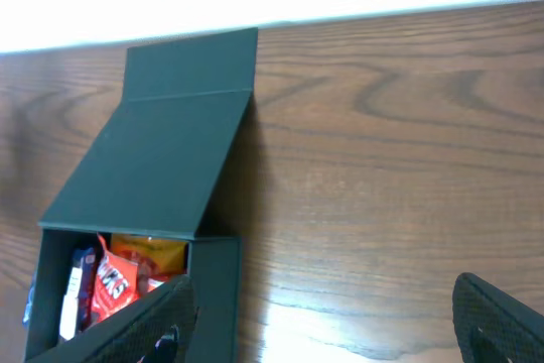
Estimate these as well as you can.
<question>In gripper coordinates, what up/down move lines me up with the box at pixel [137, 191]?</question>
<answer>down 3.0 in</answer>
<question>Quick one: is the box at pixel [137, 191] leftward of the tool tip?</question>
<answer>yep</answer>
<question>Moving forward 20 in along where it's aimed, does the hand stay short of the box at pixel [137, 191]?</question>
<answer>nope</answer>
